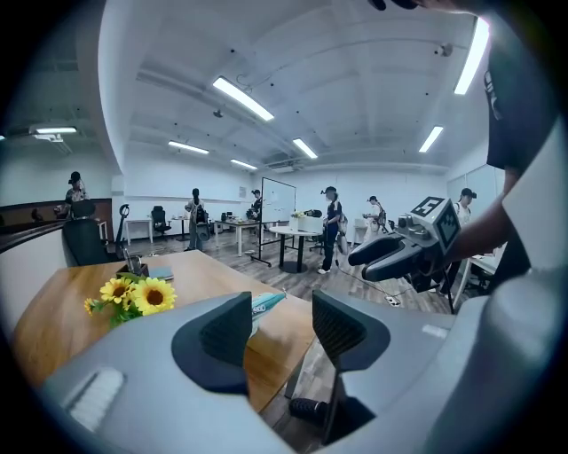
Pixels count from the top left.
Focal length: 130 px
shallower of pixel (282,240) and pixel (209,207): Pixel (282,240)
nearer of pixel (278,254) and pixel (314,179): Pixel (278,254)
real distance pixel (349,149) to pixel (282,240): 384 centimeters
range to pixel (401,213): 339 centimeters
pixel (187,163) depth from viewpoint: 420 centimeters
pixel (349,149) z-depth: 387 centimeters
